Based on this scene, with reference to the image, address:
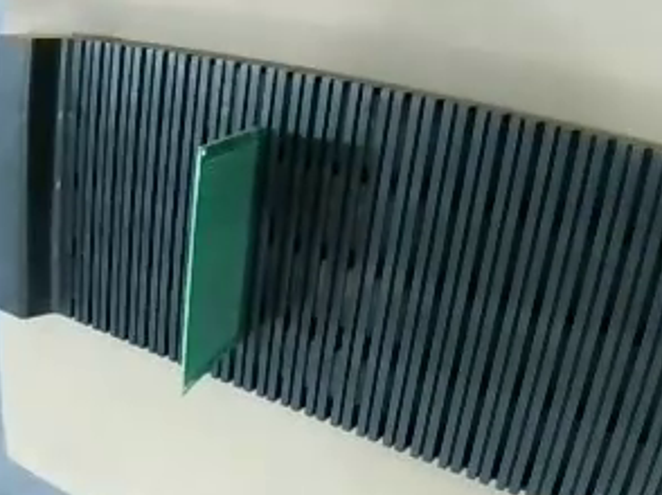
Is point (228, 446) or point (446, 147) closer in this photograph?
point (446, 147)

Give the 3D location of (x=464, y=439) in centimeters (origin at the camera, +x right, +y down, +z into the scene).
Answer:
(6.6, 9.4, 39.2)

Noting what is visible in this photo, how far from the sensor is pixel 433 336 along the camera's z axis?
39.3 cm

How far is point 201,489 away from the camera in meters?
0.507

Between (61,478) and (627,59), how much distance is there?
19.18 inches

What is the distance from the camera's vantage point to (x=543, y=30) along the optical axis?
354mm

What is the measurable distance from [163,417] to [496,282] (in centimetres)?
24.8

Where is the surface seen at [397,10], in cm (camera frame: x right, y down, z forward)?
(3.2, -11.6, 38.6)

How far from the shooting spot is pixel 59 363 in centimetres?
54.3

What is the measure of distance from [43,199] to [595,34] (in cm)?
33.5

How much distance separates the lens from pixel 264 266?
1.414 ft

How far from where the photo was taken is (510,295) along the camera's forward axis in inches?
14.49

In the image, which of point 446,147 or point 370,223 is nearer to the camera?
point 446,147

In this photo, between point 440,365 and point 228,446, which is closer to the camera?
point 440,365

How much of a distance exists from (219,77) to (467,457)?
23.2 cm

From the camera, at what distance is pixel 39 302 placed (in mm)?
500

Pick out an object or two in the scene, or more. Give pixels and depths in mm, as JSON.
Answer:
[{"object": "PCB", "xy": [221, 257], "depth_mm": 404}]

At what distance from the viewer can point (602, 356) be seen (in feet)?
1.144
